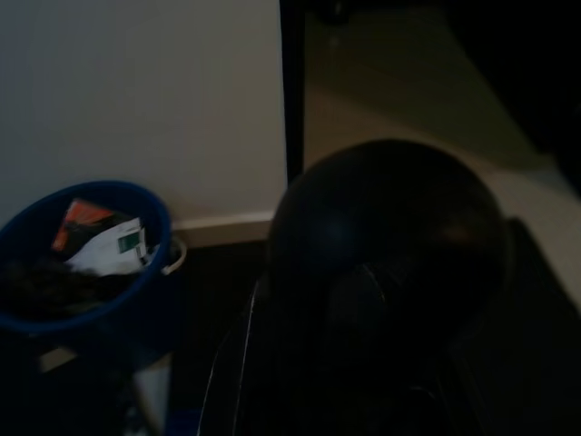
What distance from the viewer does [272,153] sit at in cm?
66.0

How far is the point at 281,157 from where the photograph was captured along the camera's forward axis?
670 mm

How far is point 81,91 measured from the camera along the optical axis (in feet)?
1.735

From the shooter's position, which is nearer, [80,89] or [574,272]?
[80,89]

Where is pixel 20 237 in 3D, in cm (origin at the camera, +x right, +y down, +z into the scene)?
(-43.1, 3.6, 59.2)

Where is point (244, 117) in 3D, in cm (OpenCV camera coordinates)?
(-7.0, -15.8, 59.6)

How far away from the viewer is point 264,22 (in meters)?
0.486

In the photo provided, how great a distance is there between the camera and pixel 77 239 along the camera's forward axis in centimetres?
63.7

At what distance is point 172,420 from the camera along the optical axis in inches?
25.05

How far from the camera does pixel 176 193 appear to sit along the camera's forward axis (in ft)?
2.310

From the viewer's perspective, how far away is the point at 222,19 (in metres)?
0.476

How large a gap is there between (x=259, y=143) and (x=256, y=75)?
0.412 ft

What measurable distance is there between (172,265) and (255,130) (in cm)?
26.1

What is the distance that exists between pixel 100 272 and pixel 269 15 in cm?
44.5

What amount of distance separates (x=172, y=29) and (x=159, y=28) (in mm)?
16

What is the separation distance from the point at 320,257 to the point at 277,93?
21.49 inches

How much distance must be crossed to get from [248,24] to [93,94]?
24.8 cm

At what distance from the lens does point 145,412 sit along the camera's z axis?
2.119 ft

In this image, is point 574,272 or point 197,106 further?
point 574,272

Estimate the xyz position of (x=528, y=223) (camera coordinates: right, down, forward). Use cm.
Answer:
(57.4, 2.1, 86.2)
